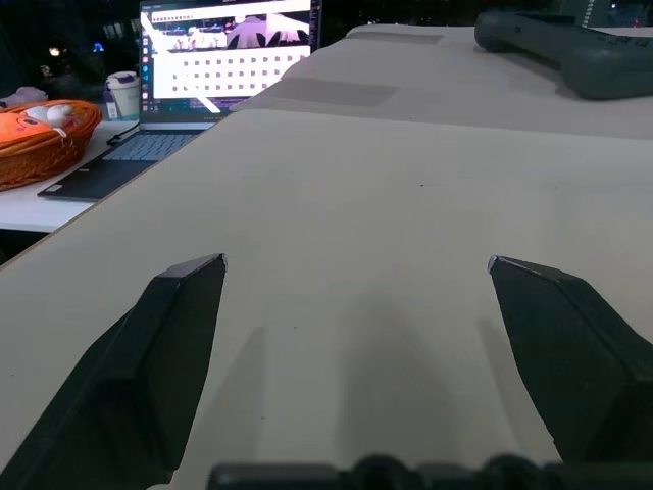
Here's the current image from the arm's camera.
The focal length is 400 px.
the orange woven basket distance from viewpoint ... 552 mm
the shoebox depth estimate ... not in the image
